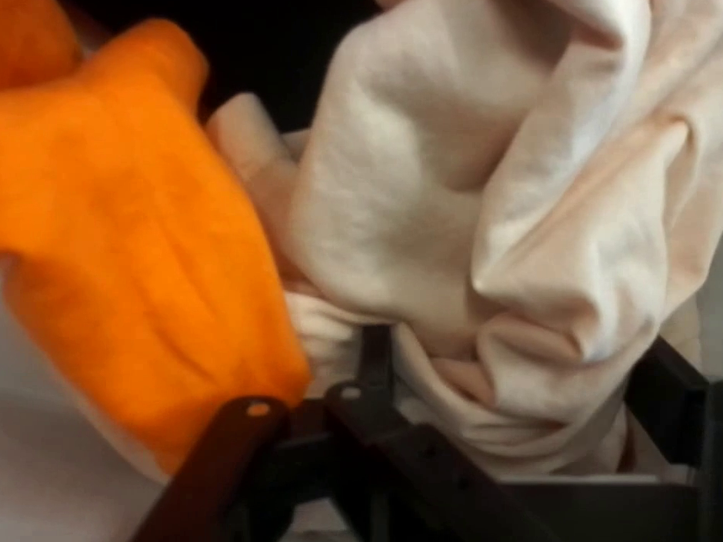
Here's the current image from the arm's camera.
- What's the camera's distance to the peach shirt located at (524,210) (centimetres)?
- Approx. 12.1 centimetres
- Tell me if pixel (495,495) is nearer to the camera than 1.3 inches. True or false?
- False
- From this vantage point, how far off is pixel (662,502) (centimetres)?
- Approx. 8.7 centimetres
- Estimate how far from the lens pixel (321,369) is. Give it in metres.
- Approx. 0.152 metres
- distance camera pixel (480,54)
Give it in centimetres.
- Approx. 12.1 centimetres
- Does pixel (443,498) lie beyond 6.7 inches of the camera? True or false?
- False
